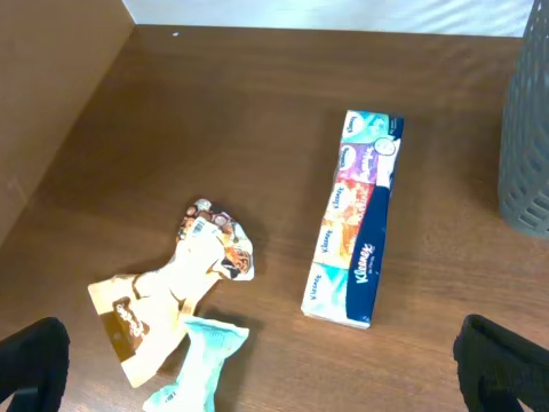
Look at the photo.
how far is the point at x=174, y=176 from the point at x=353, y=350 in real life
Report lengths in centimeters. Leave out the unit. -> 35.9
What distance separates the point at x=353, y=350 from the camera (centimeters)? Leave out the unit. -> 41.6
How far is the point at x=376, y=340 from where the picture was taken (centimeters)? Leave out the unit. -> 41.5
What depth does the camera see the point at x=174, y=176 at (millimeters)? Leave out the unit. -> 577
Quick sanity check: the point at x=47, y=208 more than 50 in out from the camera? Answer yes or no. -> no
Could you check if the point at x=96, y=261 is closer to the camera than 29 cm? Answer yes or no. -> no
